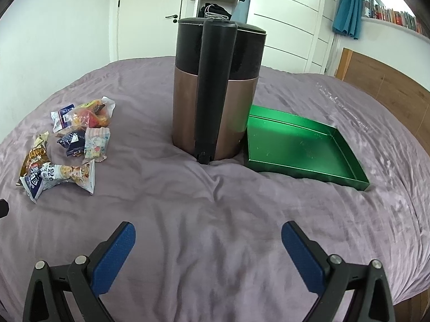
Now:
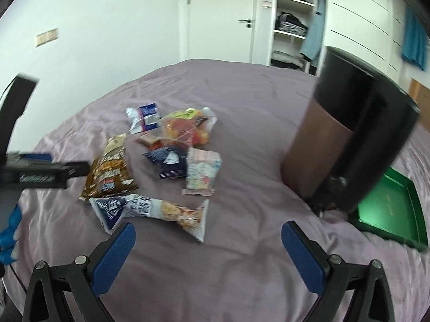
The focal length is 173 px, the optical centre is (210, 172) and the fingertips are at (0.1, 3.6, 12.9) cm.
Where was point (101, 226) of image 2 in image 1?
[28, 196]
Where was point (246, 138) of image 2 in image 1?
[141, 116]
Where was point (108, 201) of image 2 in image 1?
[30, 175]
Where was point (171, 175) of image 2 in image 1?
[74, 152]
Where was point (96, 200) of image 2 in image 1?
[24, 178]
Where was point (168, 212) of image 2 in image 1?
[64, 170]
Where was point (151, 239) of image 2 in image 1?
[59, 197]
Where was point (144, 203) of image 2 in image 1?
[51, 169]
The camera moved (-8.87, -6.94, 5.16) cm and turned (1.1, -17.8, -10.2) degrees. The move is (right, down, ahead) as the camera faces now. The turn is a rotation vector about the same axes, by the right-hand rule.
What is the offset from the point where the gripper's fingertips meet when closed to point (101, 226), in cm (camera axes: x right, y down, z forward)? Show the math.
In image 1: (28, 196)
Lens distortion: too large to triangulate
Estimated depth ≈ 18.4 cm
Right of the camera ≈ -14.0 cm
Down from the camera ≈ 7.0 cm
Offset = (right, down, depth) − fingertips = (-14.0, 7.0, 18.4) − (0.1, 3.6, 12.9) = (-14.1, 3.4, 5.5) cm
Between the fingers? no
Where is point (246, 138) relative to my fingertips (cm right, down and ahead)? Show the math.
In image 1: (141, 116)
Lens distortion: too large to triangulate
Estimated depth ≈ 33.0 cm
Right of the camera ≈ 7.1 cm
Down from the camera ≈ -6.5 cm
Offset = (right, down, depth) − fingertips = (7.1, -6.5, 33.0) − (0.1, 3.6, 12.9) = (7.0, -10.1, 20.1) cm
Between the fingers? no
